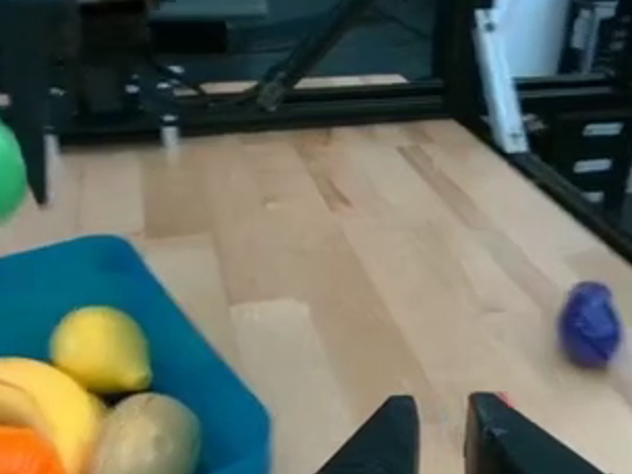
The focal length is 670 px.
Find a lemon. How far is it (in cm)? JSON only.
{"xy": [100, 348], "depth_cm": 30.7}
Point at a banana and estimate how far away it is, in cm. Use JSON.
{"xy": [13, 392], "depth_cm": 28.7}
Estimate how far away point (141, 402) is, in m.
0.272
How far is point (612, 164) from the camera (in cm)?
81.4
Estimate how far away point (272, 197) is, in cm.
54.2
